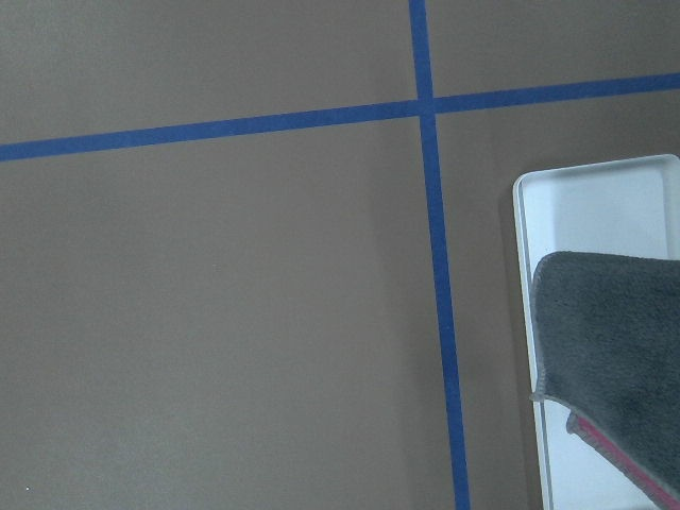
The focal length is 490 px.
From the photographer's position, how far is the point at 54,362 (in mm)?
317

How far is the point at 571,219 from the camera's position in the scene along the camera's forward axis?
12.31 inches

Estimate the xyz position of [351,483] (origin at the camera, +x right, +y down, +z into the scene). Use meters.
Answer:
(0.007, 0.150, 0.327)

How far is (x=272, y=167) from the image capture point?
0.309 m

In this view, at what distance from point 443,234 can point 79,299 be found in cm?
23.5

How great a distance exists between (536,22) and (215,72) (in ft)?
0.657

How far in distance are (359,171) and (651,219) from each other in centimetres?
18.8

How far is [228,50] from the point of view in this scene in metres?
0.303

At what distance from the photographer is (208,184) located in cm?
30.9

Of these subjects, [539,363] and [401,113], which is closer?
[539,363]

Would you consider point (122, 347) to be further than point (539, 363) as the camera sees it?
Yes

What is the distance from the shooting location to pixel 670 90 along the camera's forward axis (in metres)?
0.309

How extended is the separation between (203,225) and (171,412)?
12.4cm

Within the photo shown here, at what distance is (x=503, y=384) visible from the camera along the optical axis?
32.3cm

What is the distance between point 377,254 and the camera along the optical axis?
31.5 centimetres

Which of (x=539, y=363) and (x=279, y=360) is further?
(x=279, y=360)

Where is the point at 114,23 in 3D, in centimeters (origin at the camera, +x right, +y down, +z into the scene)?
(-13.8, -14.3, 30.0)

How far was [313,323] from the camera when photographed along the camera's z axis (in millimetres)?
318

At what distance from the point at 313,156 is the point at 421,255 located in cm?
9.2

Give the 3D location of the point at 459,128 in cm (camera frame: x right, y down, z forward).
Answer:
(7.4, -8.1, 30.9)

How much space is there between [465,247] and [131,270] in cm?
21.3
